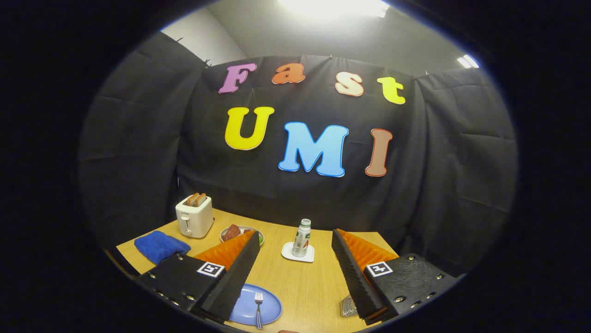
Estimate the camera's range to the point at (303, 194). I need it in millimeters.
813 mm
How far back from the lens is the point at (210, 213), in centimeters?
65.3 cm
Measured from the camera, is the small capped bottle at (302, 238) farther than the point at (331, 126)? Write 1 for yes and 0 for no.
0
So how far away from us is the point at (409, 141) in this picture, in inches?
27.2 in
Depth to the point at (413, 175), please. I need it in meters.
0.689 m
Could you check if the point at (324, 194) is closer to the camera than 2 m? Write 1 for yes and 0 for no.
1
